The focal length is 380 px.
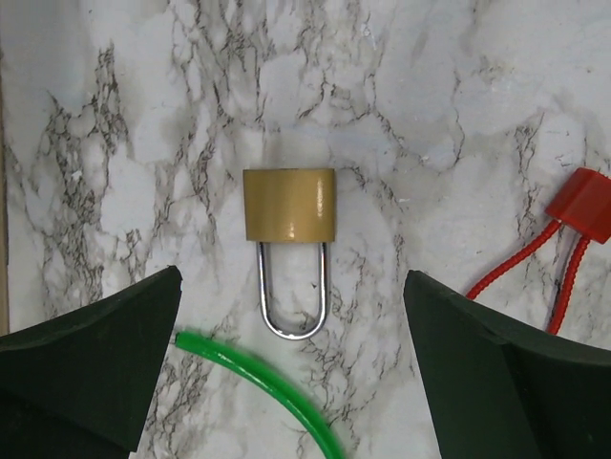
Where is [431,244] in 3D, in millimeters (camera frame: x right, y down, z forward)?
(78, 6, 237)

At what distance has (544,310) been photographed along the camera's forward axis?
23.5 cm

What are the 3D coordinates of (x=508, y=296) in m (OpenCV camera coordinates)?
(0.127, 0.040, 0.236)

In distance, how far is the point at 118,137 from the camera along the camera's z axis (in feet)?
0.826

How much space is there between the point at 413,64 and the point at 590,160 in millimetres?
116

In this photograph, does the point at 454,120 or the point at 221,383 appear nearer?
the point at 454,120

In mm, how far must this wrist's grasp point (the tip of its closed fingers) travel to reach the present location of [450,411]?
72

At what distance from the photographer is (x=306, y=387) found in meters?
0.269

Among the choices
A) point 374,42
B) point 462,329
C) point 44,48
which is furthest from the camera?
point 44,48

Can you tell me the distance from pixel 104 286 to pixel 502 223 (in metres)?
0.279

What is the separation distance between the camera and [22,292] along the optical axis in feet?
0.944

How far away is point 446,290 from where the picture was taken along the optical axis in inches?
4.71

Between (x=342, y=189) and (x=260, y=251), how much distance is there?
6.8 cm

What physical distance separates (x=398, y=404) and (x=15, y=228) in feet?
1.015

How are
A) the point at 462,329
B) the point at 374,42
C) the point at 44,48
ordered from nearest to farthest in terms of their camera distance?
the point at 462,329
the point at 374,42
the point at 44,48

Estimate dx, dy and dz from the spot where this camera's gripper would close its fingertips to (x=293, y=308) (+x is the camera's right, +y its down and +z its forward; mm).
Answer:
(-4, 32, 109)

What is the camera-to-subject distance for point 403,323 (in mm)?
249

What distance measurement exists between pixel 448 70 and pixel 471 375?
18.4 cm

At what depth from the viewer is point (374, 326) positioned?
0.253 metres

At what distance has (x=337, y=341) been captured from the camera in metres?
0.259

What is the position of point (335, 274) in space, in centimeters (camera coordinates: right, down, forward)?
(1.8, 2.7, 25.0)

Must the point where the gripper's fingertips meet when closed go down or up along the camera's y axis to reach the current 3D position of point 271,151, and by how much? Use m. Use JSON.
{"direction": "up", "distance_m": 0.071}

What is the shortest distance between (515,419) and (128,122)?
0.864ft

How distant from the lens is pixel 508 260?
0.735 ft

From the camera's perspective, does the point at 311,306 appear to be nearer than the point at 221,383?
Yes

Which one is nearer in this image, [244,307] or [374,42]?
[374,42]

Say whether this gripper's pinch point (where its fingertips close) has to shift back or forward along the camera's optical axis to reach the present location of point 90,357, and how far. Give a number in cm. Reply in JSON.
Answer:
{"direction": "back", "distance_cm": 6.0}
